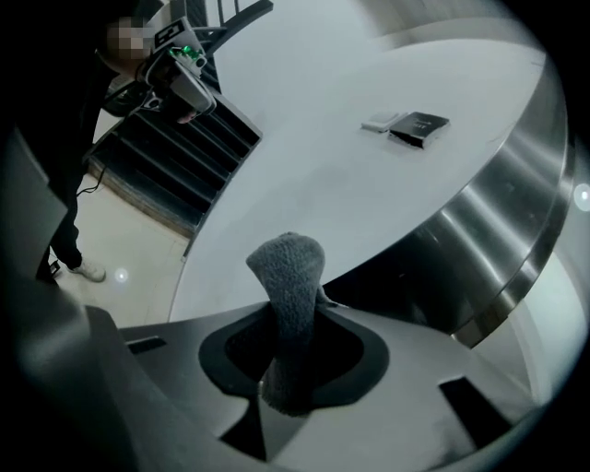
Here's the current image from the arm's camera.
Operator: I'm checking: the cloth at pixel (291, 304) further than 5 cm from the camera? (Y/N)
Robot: Y.
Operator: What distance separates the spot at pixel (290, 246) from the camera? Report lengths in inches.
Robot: Roughly 3.6 in.
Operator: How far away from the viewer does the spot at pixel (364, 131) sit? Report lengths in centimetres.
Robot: Roughly 26.3 cm.
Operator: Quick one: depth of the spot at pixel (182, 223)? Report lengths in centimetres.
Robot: Roughly 95.3 cm.
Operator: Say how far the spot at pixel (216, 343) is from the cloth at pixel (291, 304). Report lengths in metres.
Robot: Roughly 0.049 m.
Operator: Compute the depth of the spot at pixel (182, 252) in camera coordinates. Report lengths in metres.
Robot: Roughly 0.945 m.
